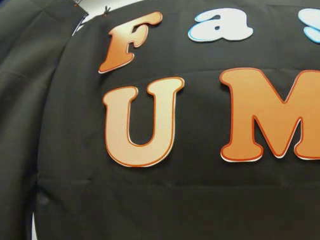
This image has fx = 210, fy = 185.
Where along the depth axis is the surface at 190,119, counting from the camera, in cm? I'd say 63.6 cm.
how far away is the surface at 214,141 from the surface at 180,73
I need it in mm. Around 296 mm, point to point.
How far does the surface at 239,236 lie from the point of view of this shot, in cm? It's roughly 49.8 cm from the lens.
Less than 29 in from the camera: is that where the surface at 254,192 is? Yes
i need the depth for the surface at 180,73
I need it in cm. It's 69.4 cm away.
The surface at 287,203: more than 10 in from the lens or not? Yes
